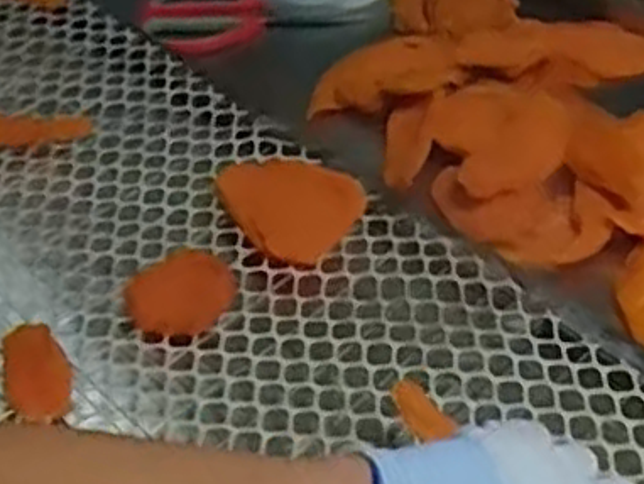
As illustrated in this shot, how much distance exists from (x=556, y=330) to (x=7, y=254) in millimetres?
338

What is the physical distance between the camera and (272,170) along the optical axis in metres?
0.692

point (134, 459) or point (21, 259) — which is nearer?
point (134, 459)

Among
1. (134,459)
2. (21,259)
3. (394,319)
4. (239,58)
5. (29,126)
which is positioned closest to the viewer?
(134,459)

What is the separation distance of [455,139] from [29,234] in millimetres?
278

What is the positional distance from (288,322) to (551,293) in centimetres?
15.4

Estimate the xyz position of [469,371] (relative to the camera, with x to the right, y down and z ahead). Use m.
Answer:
(0.079, 0.070, 0.562)

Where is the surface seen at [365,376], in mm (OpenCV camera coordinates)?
(24, 73, 570)

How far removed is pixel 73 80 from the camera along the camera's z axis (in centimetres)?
77.7

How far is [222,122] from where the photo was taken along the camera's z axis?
73.0cm

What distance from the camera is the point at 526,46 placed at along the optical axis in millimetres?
777

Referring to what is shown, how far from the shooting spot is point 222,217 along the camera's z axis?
26.36 inches

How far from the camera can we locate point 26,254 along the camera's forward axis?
2.157 ft

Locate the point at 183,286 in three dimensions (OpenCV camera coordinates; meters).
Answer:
(-0.082, 0.026, 0.631)

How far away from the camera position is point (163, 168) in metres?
0.709

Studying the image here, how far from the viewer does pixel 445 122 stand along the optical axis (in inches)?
27.28

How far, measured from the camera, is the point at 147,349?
59.8cm

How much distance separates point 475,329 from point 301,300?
105 millimetres

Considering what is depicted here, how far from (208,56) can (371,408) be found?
37.5 cm

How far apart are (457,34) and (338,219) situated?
0.808 ft

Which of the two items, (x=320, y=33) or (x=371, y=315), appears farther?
(x=320, y=33)

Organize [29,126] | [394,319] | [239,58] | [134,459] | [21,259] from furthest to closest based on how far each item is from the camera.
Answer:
[239,58], [29,126], [21,259], [394,319], [134,459]
